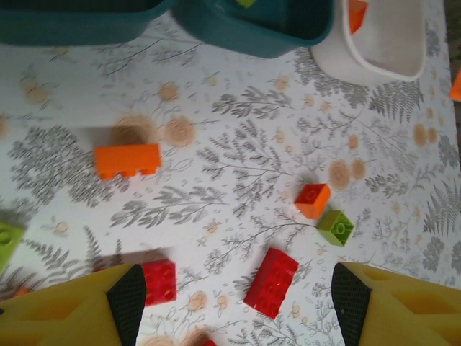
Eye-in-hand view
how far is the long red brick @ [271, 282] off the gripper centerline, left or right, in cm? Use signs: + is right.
3.7

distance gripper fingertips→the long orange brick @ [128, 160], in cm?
15.0

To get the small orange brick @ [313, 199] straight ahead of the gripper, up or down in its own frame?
down

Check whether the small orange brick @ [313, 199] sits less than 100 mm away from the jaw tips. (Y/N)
N

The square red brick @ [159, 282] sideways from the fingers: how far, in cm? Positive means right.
-6.3

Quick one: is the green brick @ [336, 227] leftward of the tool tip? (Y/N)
N

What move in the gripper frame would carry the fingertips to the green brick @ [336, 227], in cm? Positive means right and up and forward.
(11.9, -13.0, 20.1)

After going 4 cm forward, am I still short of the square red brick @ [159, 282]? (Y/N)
Y

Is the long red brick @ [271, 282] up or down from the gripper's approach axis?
down

